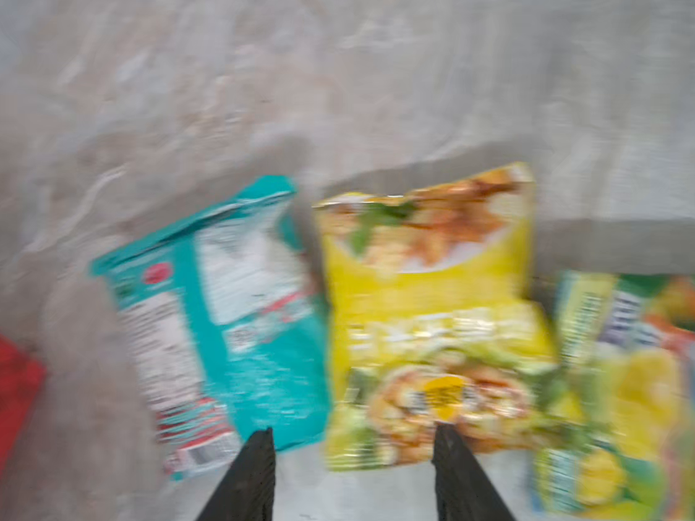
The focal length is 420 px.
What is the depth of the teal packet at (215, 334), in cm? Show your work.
True span ≈ 11.5 cm
Endpoints: (136, 364), (319, 297)
Span in the image = √((319 - 136)² + (364 - 297)²) = 195 px
Depth = focal length × true span / span in the image = 420 × 11.5 / 195 = 24.8 cm
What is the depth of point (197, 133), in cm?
29.9
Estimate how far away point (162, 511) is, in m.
0.260
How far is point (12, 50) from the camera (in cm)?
33.0
